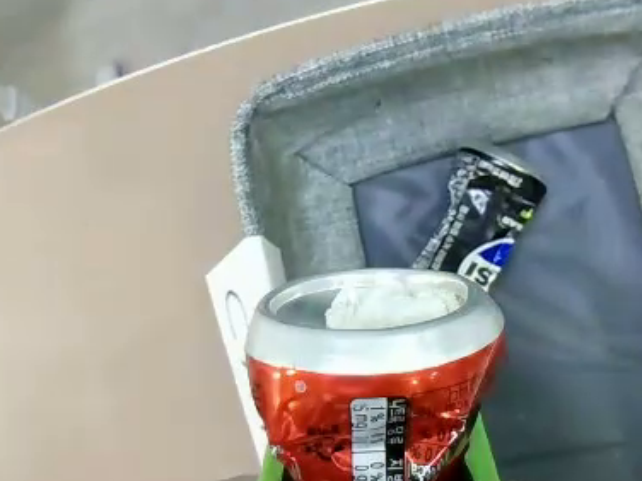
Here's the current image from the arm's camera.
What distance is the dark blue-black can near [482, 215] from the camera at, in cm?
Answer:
Approx. 29.7 centimetres
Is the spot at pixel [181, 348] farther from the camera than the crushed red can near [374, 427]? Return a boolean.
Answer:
True
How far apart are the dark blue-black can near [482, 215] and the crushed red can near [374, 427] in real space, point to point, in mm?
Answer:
Approx. 216 millimetres
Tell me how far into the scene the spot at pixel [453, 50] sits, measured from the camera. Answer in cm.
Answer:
Approx. 26.9 centimetres
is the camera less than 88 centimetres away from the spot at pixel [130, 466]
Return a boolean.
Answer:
True
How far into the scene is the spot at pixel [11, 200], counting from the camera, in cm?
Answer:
Approx. 43.3 centimetres
